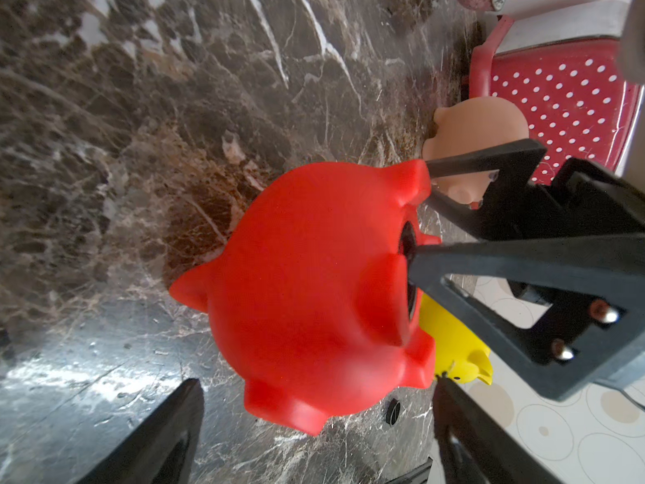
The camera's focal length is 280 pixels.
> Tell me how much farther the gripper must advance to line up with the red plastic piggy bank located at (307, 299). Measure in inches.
0.7 in in the pointing direction.
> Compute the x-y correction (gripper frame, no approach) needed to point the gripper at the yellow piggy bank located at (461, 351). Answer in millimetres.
Shift 189 mm right and 199 mm down.
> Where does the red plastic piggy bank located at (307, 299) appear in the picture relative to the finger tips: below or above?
The red plastic piggy bank located at (307, 299) appears above the finger tips in the picture.
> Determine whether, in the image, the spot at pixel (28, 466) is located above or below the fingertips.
In the image, the spot at pixel (28, 466) is below the fingertips.
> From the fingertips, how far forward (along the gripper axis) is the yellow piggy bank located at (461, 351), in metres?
I'd say 0.196 m.
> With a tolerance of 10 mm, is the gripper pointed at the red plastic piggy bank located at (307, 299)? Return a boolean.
false
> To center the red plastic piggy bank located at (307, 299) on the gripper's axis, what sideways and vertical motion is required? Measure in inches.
Shift 0.1 in left and 1.0 in up.
